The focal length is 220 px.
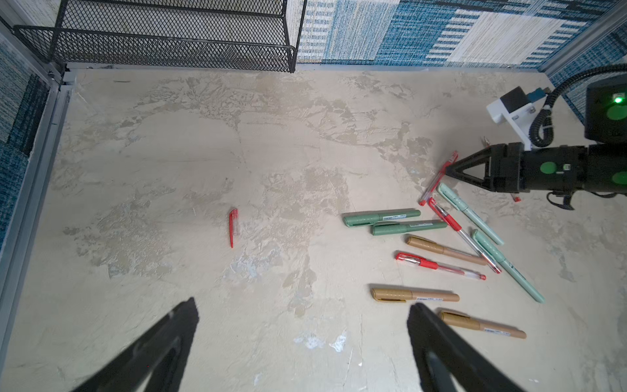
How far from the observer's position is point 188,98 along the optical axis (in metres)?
0.38

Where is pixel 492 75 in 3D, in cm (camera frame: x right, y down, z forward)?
(46.7, -29.6, 59.5)

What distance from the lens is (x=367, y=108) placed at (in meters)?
0.46

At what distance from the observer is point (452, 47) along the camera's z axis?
0.56 meters

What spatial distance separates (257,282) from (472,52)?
28.36 inches

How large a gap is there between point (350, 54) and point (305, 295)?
484 mm

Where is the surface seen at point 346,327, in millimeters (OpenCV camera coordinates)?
(42, 163, 303)

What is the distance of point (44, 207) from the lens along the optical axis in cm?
27.1

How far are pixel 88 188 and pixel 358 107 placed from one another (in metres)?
0.46

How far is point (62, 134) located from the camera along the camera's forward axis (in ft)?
1.01

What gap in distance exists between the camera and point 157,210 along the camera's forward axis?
30.1cm

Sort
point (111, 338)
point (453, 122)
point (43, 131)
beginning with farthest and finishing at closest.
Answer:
1. point (453, 122)
2. point (43, 131)
3. point (111, 338)

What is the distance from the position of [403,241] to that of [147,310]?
0.37m

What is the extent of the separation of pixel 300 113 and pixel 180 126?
0.21 m

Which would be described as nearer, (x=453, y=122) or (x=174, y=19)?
(x=174, y=19)

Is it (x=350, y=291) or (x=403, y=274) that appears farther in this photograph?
(x=403, y=274)

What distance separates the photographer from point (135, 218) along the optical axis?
0.29m

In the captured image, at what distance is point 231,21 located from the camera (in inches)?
14.07

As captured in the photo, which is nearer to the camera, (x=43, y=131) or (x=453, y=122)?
(x=43, y=131)

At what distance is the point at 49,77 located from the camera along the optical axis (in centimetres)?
35.0

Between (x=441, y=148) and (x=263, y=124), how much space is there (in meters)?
0.36

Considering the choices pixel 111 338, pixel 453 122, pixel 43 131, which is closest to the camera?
pixel 111 338

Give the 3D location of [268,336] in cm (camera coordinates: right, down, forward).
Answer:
(-5.7, 16.4, 27.9)
